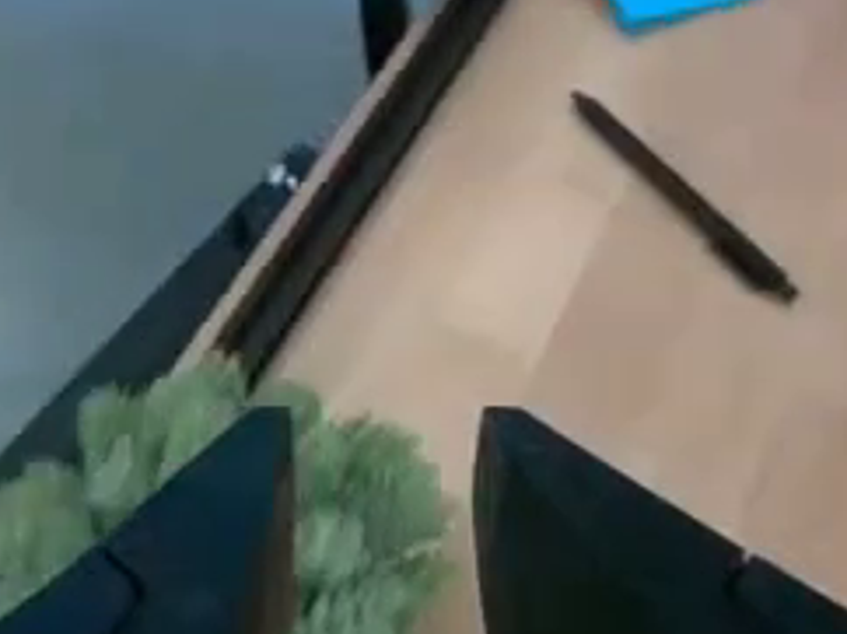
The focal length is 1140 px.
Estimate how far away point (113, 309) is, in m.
1.504
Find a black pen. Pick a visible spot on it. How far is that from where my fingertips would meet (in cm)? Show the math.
Where the fingertips would meet: at (388, 462), depth ≈ 11.0 cm
Black pen: at (736, 250), depth ≈ 48.4 cm
Forward = object depth - fingertip depth = 48.4 - 11.0 = 37.4 cm
Right of the fingertips ≈ 18.4 cm
Down from the fingertips ≈ -2.5 cm
Distance = √(forward² + right² + down²) = √(37.4² + 18.4² + (-2.5)²) = 41.8 cm
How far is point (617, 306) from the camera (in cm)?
48.1
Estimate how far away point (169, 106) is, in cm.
171.0
